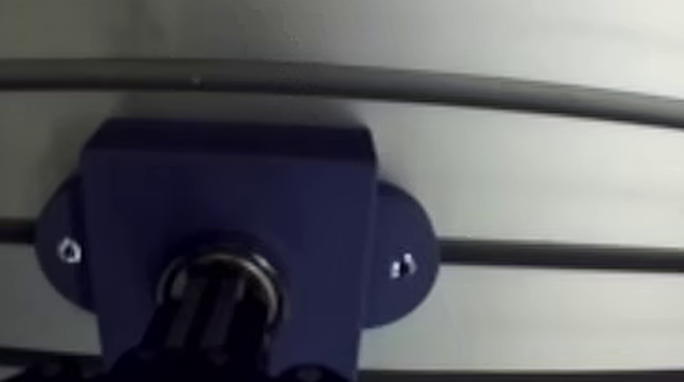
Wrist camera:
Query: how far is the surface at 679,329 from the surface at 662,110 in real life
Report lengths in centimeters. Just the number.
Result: 8.1
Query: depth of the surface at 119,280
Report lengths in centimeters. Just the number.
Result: 18.5
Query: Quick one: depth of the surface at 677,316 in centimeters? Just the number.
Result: 22.7
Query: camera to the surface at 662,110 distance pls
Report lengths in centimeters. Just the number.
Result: 20.4
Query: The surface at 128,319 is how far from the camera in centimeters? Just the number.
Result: 18.9
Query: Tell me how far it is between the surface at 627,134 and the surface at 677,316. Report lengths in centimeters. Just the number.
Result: 7.4
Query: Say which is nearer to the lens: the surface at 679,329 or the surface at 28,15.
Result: surface at 28,15
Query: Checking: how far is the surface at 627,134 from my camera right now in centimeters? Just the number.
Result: 20.0
